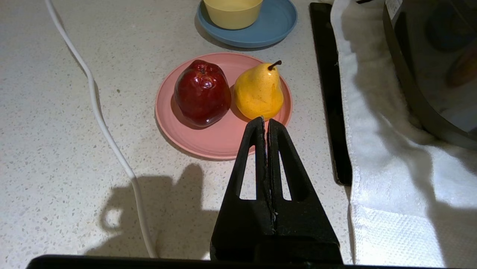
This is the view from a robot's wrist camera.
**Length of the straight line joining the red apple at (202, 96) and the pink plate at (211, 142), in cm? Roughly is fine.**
7 cm

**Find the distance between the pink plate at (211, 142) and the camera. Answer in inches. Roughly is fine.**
13 in

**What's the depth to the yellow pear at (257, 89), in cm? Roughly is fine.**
31 cm

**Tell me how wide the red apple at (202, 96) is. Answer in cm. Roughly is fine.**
7 cm

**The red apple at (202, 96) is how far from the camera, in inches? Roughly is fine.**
11 in

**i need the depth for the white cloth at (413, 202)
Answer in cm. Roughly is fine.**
30 cm

